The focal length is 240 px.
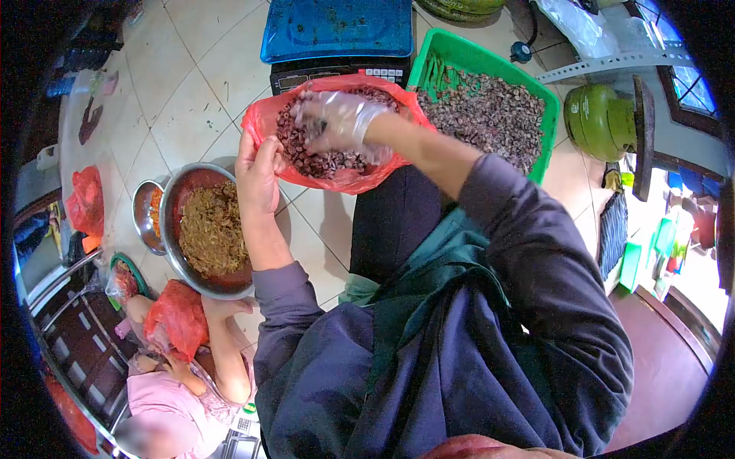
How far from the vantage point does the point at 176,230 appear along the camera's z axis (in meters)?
0.516

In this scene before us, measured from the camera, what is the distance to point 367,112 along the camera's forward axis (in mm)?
267

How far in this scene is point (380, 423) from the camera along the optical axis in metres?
0.186

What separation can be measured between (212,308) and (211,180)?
0.436 m

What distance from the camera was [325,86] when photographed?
0.330 m

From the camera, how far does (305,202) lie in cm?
60.2

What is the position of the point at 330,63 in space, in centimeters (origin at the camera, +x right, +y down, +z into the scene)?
(-9.8, -38.6, 41.3)

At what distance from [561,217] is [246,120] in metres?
0.398

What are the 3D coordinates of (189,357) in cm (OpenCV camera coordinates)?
(-67.6, 44.4, 57.1)

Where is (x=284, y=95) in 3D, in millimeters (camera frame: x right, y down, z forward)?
(-153, -239, 327)

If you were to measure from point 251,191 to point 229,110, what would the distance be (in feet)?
1.563

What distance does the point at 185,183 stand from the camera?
0.501m

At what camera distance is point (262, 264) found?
0.301m

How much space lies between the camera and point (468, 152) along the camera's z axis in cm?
24.1

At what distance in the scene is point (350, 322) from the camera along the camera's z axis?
0.269 metres
